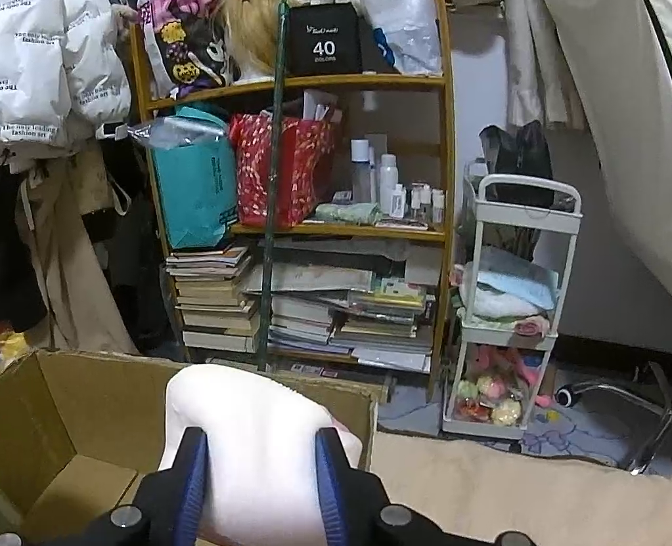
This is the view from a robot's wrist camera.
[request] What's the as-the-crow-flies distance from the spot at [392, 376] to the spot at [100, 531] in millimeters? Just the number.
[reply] 987
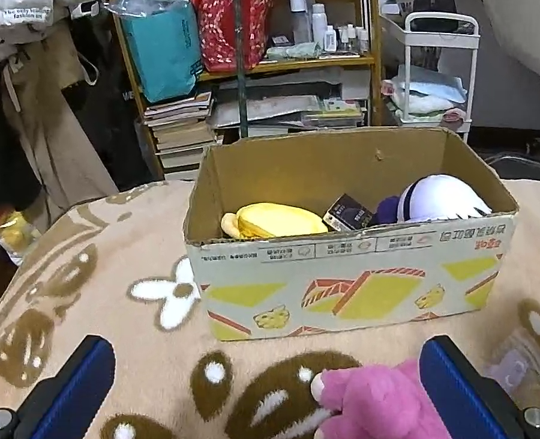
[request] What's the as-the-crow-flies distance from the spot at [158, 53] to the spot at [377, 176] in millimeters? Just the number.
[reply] 734
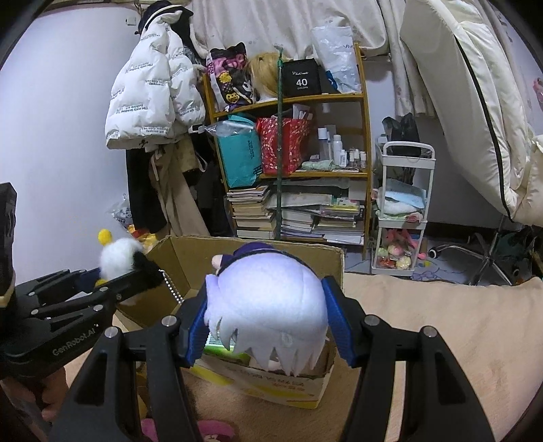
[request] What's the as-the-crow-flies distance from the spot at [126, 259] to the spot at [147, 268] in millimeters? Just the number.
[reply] 21
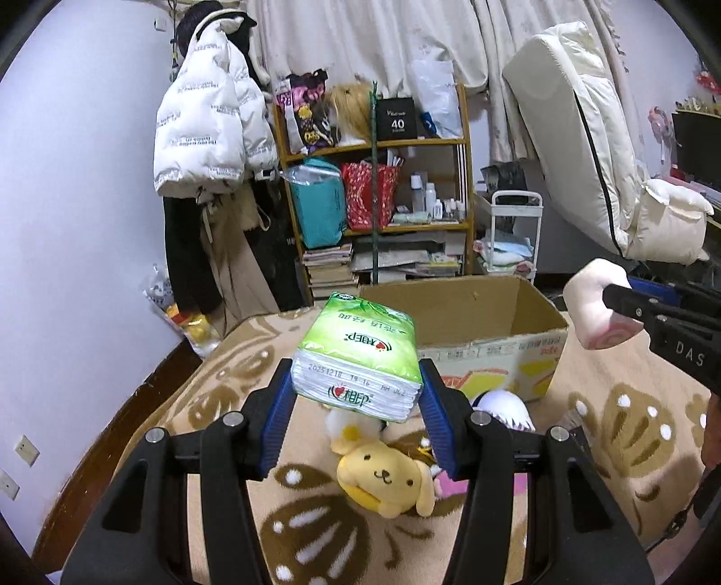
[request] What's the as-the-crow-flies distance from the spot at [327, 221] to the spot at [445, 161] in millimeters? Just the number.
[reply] 614
